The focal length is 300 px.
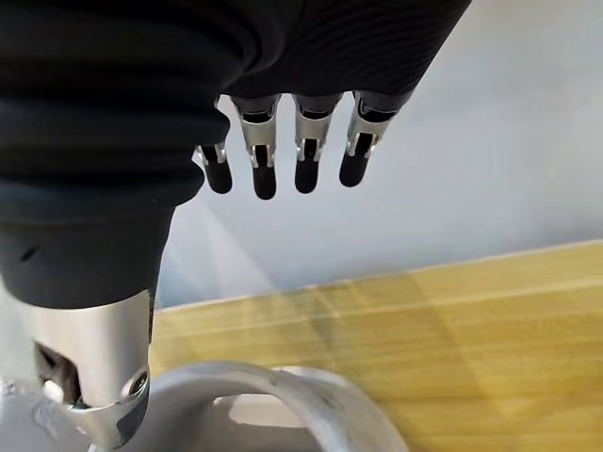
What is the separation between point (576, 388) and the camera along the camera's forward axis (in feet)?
0.559

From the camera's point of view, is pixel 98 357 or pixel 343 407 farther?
pixel 343 407

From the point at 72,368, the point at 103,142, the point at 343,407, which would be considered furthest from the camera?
the point at 343,407

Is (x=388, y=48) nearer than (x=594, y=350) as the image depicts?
Yes

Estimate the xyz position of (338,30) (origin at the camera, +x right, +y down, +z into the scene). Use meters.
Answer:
(0.010, -0.042, 0.059)

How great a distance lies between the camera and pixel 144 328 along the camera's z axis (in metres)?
0.074

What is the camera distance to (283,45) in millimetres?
58

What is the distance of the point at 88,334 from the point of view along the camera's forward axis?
2.55 inches

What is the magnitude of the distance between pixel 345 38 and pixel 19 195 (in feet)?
0.214

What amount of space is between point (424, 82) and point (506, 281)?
0.170m

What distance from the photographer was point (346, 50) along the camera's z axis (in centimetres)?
6.5

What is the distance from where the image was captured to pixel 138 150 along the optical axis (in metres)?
0.051

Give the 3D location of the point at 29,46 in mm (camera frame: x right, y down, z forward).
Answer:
(-32, -24, 36)

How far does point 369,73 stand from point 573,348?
202 millimetres

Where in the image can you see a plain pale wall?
[491,142]

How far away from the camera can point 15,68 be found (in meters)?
0.038

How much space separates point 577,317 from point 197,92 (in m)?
0.228

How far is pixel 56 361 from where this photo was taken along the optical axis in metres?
0.067
